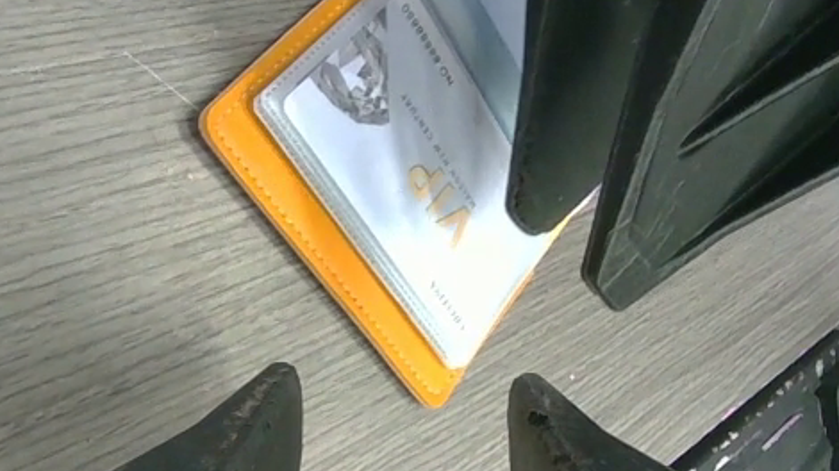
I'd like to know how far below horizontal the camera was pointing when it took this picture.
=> 51°
